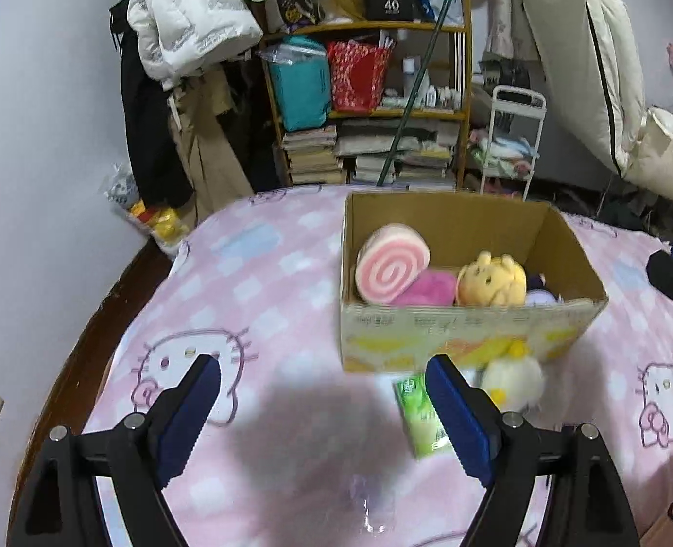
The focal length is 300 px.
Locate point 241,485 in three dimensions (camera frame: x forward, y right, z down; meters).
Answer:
(0.203, -0.080, 0.184)

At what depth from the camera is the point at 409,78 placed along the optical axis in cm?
85.4

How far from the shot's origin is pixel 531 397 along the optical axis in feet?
0.658

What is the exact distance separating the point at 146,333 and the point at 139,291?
905 mm

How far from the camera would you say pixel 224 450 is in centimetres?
22.7

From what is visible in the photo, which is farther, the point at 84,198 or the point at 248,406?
the point at 84,198

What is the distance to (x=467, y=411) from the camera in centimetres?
7.6

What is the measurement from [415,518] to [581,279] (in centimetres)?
26.7

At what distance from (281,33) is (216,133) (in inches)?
16.20

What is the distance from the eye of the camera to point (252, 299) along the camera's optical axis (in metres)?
0.355

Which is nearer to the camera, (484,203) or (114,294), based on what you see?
(484,203)

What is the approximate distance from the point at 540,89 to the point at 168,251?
1.674 meters

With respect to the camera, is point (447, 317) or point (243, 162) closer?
point (447, 317)

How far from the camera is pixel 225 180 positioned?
1008 millimetres

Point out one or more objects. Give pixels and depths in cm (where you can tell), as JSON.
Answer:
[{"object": "yellow plush", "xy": [492, 280], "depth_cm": 25.3}, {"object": "crumpled clear wrapper", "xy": [367, 501]}, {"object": "open cardboard box", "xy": [467, 330], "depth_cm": 20.6}, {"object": "pink cat-print blanket", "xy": [239, 301], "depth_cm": 35.5}, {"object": "green tissue packet", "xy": [421, 415], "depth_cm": 22.0}, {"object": "magenta plush", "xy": [429, 288], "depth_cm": 28.5}]

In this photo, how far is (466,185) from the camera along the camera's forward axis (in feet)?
3.523

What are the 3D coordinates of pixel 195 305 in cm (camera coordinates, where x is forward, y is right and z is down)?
(36.6, -18.7, 4.2)

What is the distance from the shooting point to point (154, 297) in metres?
0.428
